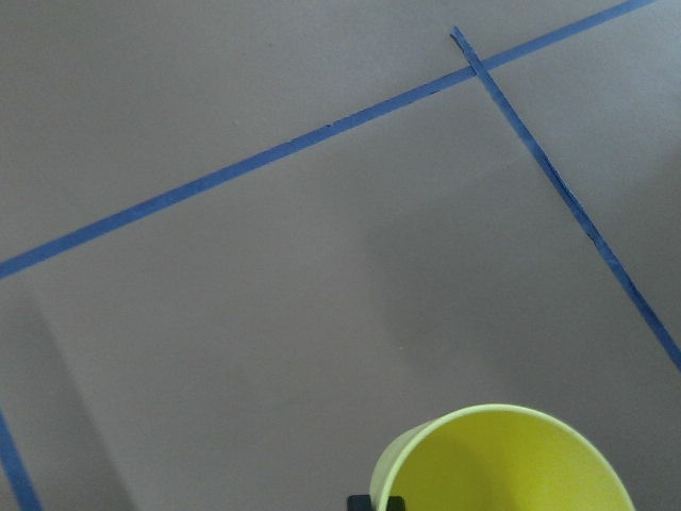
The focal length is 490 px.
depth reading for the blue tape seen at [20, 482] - 27.0 centimetres
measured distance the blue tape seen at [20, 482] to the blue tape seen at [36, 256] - 13.1 centimetres
